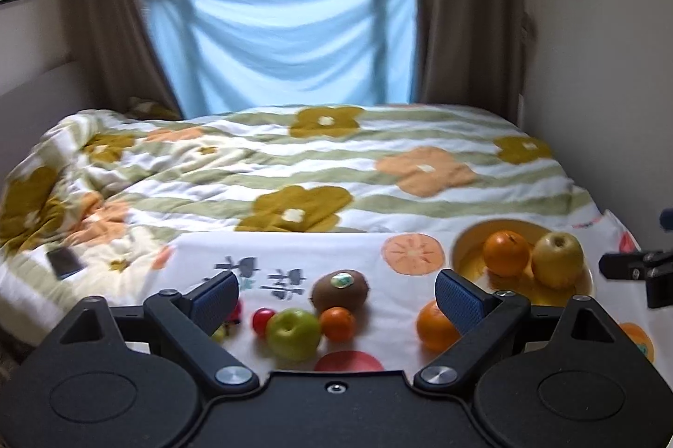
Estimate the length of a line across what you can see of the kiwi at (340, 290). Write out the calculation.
True span ≈ 6.1 cm
Endpoints: (311, 291), (368, 290)
Span in the image = √((368 − 311)² + (291 − 290)²) = 57 px
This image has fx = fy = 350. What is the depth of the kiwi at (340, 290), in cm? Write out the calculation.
Depth = focal length × true span / span in the image = 350 × 6.1 / 57 = 37.5 cm
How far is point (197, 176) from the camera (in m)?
1.005
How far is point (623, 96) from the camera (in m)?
0.762
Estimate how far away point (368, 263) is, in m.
0.437
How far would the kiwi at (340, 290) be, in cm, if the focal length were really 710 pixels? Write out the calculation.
Depth = focal length × true span / span in the image = 710 × 6.1 / 57 = 76.0 cm
